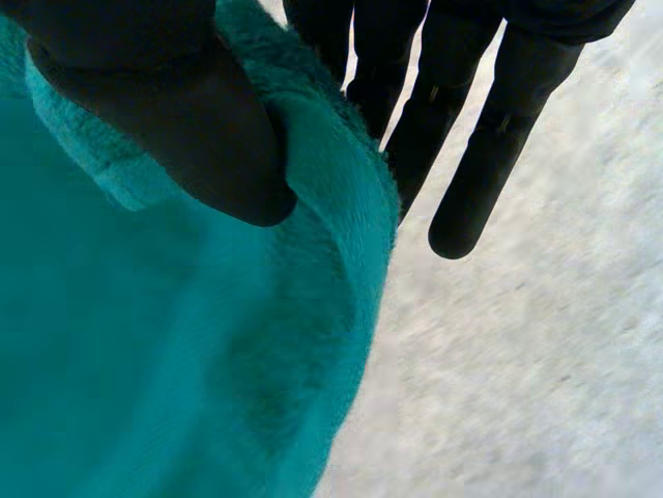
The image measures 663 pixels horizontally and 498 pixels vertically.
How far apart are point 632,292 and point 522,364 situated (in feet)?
0.576

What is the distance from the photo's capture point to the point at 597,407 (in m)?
0.528

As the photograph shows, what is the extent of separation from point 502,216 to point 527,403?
25.0 centimetres

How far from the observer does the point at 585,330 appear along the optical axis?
538mm

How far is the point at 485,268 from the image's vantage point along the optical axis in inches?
21.88

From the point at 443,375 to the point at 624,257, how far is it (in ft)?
0.948

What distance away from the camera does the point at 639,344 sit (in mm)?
532

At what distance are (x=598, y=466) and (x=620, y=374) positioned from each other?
0.121 m

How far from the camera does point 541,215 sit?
557 millimetres

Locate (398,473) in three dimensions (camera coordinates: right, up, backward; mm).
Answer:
(93, -301, -536)

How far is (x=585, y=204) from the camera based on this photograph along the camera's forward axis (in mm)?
553

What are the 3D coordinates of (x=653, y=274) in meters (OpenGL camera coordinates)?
(0.433, -0.038, -0.538)

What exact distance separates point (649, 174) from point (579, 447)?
37.6cm

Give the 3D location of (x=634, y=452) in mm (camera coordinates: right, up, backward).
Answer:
(393, -266, -519)

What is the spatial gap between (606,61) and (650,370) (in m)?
0.425

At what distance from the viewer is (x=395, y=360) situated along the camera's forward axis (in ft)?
1.809

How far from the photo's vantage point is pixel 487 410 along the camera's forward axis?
0.537 metres

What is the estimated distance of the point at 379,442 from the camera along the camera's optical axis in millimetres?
542
